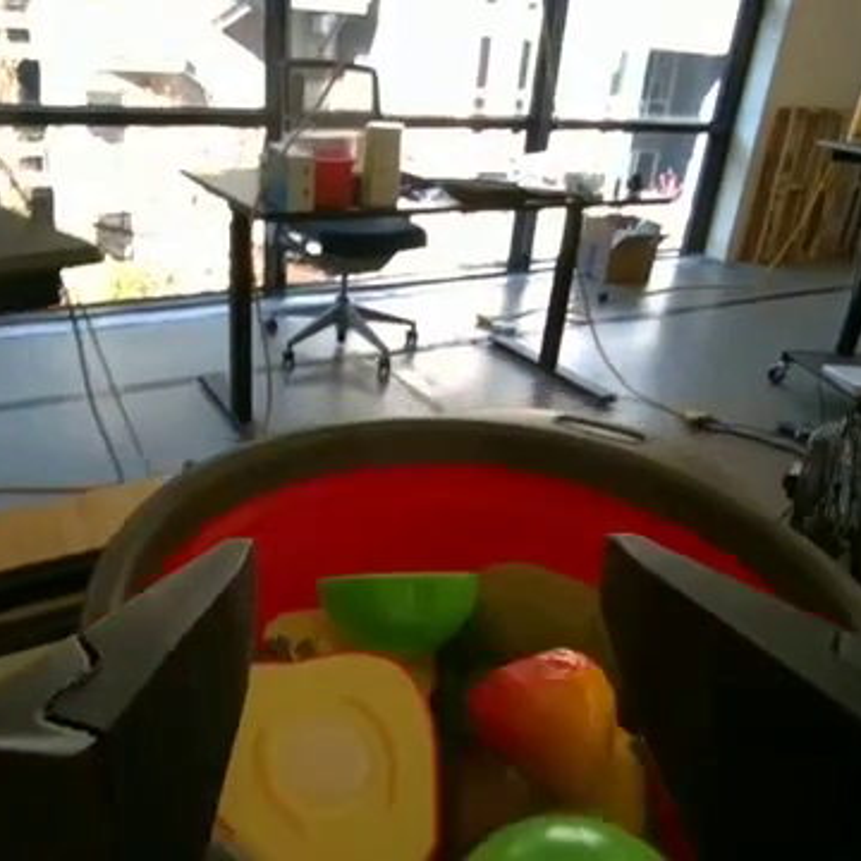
how far to the bowl seen at x=402, y=608 from the fingertips
No need to be exact.
11 centimeters.

